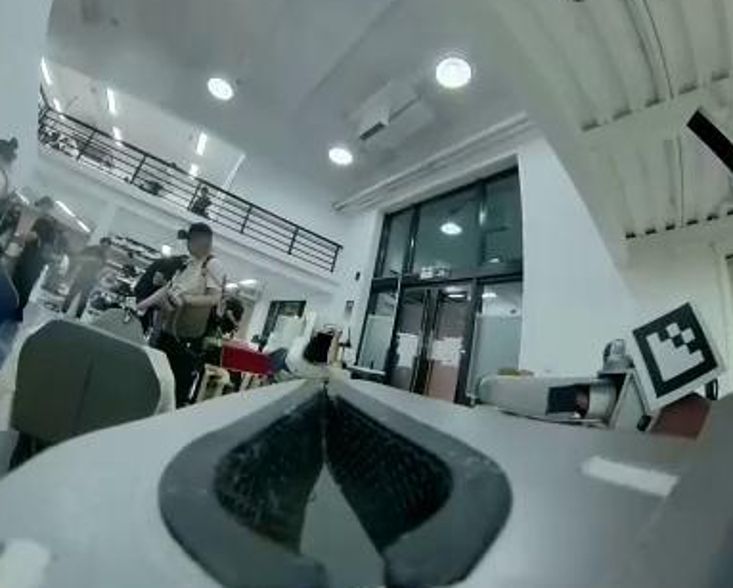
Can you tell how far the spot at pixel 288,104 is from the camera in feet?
16.9
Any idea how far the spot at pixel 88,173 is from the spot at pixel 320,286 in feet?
18.1
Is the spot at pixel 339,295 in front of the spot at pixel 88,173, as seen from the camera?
Nope.
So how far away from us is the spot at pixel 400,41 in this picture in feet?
11.8
